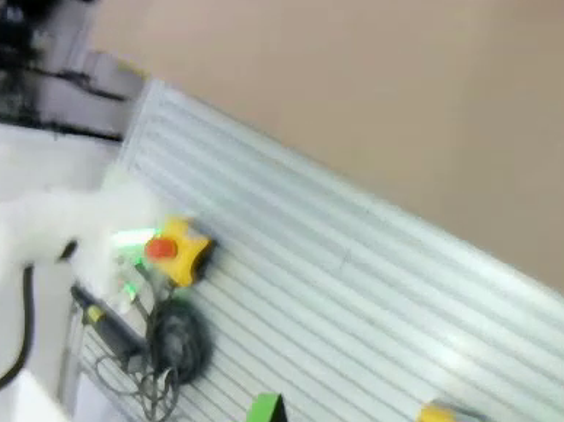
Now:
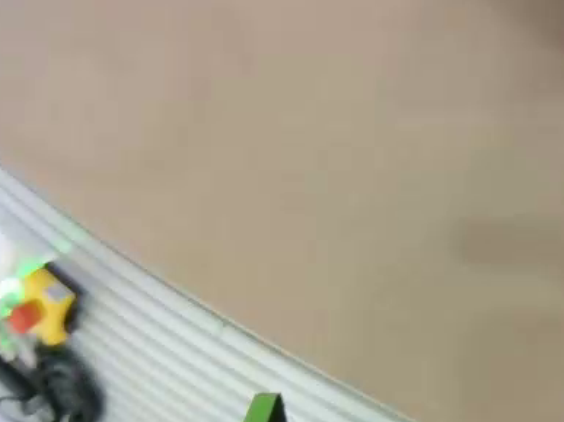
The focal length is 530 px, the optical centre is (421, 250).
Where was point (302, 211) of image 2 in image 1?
[433, 92]
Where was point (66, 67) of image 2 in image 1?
[257, 18]
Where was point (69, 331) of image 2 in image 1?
[195, 278]
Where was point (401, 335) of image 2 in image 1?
[504, 180]
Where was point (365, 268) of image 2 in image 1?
[477, 128]
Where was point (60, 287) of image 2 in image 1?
[196, 233]
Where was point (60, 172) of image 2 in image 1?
[238, 91]
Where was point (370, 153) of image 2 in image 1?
[483, 49]
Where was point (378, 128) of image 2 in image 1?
[487, 33]
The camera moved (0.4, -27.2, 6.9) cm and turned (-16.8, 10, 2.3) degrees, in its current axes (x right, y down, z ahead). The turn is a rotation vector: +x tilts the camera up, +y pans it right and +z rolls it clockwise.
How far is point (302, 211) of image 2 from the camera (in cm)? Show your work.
Match in image 1: (433, 92)
Lens distortion: small
Corrected for the turn = (433, 92) rotated by (16.8, -10, -2.3) degrees = (323, -102)
Parallax in y = -102 - 211 = -313 px
Pixels from centre = -102 - 250 = -352 px
Depth = (focal length * move down - pixels from centre * move ahead) / parallax = (530 * (-27.2) - (-352) * 6.9) / (-313) = (-14416 - (-2428.8)) / (-313) = -11987.2 / (-313) = 38.3 cm
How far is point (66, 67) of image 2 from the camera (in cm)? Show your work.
Match in image 1: (257, 18)
Lens distortion: too large to triangulate
Depth ≈ 37.3 cm
